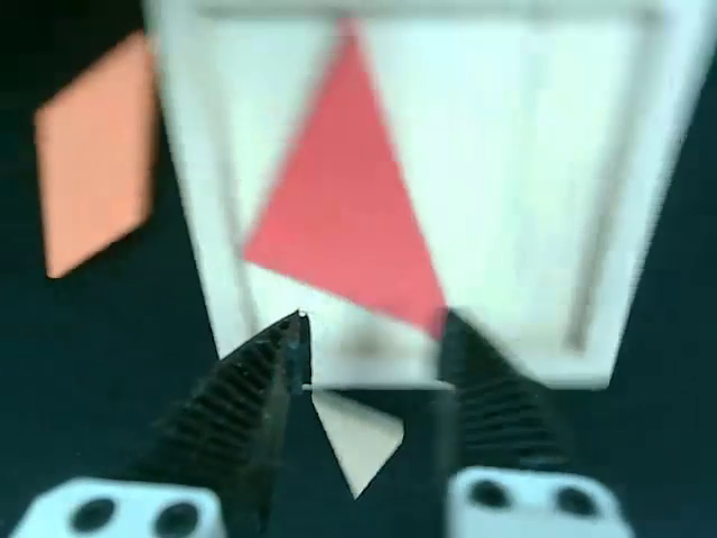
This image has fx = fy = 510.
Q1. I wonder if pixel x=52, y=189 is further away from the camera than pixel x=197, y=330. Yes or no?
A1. No

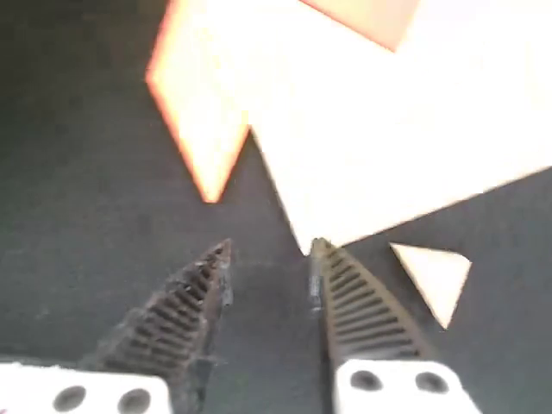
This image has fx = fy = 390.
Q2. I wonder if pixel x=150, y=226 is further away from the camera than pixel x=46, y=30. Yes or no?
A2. Yes

